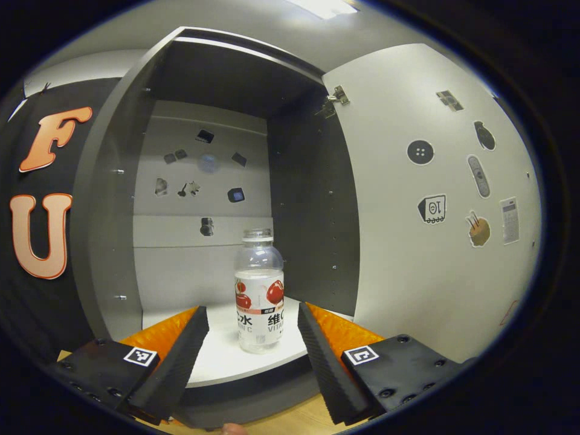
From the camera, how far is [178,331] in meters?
0.087

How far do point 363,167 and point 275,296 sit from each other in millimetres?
268

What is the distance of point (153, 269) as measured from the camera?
0.324 m

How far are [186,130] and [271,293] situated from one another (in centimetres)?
48.6

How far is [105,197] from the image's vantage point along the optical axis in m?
0.111

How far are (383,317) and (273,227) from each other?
1.250 feet

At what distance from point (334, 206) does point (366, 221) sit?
0.084 meters

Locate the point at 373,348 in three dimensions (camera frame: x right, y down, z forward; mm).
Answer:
(47, 72, 69)

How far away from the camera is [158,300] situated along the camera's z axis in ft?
1.049

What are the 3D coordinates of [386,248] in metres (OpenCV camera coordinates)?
(0.154, 0.053, 0.276)

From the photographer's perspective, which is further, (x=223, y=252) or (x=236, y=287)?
(x=223, y=252)

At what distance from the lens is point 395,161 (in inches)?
10.30

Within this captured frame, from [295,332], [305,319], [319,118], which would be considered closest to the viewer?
[305,319]

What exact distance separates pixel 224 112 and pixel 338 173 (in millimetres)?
409

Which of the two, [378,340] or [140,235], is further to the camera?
[140,235]

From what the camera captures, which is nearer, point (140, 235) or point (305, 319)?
point (305, 319)

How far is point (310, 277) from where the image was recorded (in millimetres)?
420

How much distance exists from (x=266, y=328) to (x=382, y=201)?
0.267m

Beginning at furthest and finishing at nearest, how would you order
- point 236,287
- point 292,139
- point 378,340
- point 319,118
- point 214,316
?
point 292,139 > point 319,118 > point 214,316 > point 236,287 > point 378,340

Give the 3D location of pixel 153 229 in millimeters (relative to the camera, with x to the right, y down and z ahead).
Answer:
(-287, 28, 336)

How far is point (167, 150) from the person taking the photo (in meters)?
0.377

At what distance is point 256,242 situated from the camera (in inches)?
9.13

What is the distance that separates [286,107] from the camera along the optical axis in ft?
1.595
